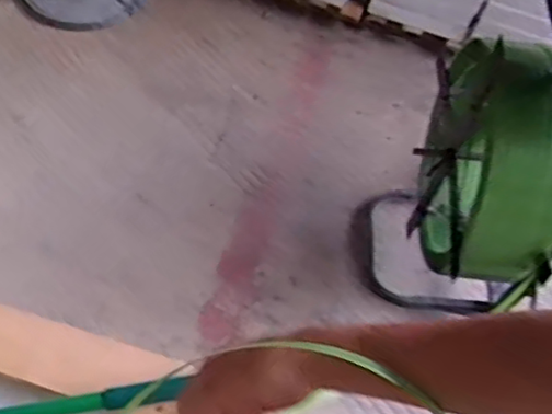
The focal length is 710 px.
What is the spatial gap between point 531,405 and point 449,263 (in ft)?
3.466

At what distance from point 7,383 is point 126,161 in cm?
140.5

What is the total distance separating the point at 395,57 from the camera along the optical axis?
259.5 cm

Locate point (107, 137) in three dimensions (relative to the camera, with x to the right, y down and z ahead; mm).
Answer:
(-522, -216, 2140)

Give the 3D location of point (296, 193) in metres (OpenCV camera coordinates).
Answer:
(0.051, -0.039, 2.161)

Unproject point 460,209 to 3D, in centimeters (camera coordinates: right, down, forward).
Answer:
(39.0, 0.8, 164.5)

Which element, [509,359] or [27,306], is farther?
[27,306]

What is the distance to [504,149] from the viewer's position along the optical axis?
1496mm

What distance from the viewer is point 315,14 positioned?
262.1 cm

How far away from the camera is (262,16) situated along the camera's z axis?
2636 mm

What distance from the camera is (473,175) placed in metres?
1.618

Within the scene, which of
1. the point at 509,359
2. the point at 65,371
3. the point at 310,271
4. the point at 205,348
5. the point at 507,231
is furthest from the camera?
the point at 310,271

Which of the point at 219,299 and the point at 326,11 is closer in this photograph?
the point at 219,299

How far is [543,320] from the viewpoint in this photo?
0.547 m

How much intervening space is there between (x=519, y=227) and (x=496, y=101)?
0.276 m

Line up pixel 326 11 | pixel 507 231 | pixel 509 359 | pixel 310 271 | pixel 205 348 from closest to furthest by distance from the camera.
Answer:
1. pixel 509 359
2. pixel 507 231
3. pixel 205 348
4. pixel 310 271
5. pixel 326 11

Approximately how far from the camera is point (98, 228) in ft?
6.377

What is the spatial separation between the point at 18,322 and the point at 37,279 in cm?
93.8

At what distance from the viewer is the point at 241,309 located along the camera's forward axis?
1.820 meters

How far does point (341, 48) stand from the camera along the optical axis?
2.570 metres

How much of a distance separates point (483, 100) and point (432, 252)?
350mm

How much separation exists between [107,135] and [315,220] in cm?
68.5
